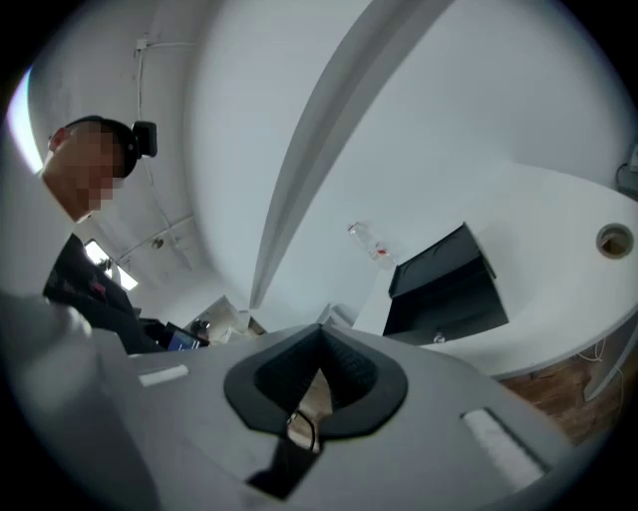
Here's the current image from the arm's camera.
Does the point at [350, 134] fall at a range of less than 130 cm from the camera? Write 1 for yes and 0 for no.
1

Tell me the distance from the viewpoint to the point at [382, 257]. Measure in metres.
0.704 m

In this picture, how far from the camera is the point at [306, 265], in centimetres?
113.8 cm

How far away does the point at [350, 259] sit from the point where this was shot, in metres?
0.888 m

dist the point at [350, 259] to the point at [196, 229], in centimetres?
257.0 cm

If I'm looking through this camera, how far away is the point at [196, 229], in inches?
81.7 in

